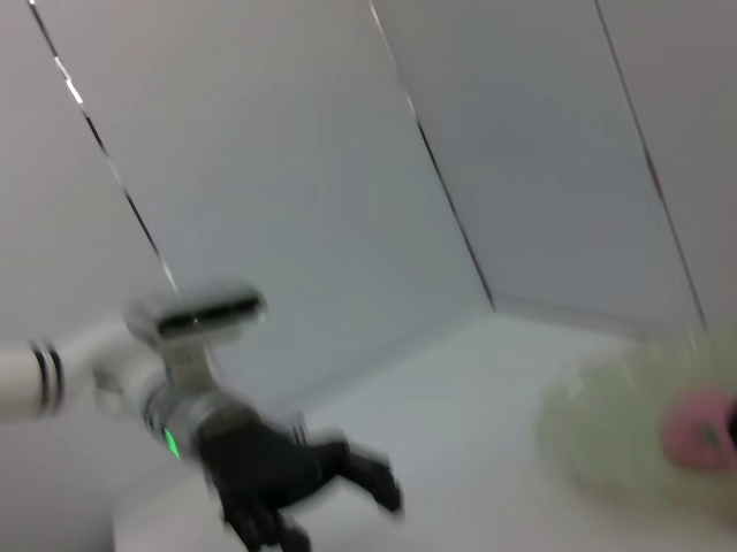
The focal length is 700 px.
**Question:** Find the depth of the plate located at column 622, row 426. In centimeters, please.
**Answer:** about 60.0 cm

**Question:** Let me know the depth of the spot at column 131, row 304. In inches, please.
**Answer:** about 34.8 in

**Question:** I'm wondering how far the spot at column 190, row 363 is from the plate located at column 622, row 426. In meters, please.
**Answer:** about 0.365 m

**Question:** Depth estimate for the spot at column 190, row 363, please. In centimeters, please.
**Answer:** about 55.4 cm

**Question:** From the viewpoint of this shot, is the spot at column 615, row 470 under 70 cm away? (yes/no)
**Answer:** yes

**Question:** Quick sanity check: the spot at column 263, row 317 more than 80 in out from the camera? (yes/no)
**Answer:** no

